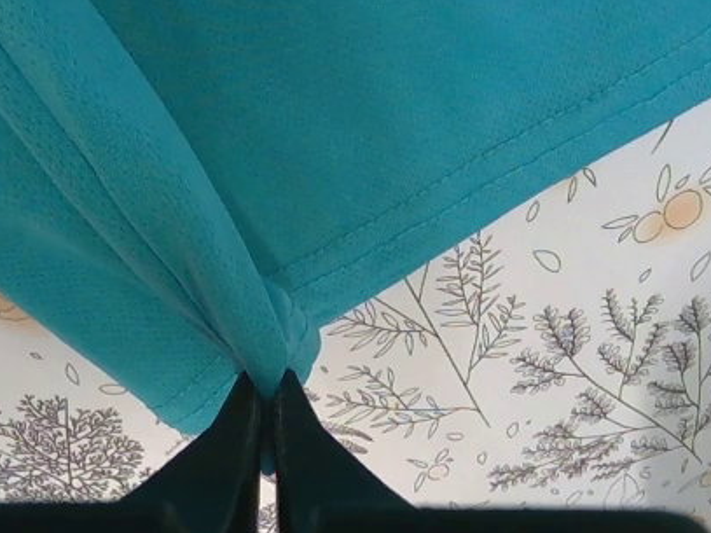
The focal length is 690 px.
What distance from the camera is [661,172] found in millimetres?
190

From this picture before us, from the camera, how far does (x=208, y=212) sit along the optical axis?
13.0cm

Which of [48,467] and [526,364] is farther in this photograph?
[526,364]

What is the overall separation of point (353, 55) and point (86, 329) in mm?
91

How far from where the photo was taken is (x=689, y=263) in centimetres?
21.2

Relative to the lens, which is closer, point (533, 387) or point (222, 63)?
point (222, 63)

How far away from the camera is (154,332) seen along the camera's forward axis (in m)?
0.167

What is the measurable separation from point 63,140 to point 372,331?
4.02 inches

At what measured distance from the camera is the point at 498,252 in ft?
0.627

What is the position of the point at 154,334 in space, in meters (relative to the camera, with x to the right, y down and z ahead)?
(-0.050, 0.017, 0.167)

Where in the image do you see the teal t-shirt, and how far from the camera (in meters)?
(241, 79), 0.148 meters

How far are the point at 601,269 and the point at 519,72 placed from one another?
0.069 m

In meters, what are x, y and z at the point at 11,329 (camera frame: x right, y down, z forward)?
(-0.087, 0.016, 0.164)

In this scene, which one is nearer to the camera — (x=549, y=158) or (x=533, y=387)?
(x=549, y=158)

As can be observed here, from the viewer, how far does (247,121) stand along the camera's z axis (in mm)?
154

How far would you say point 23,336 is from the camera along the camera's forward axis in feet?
0.547

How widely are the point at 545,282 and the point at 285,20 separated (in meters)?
0.105

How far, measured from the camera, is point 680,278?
0.215 metres
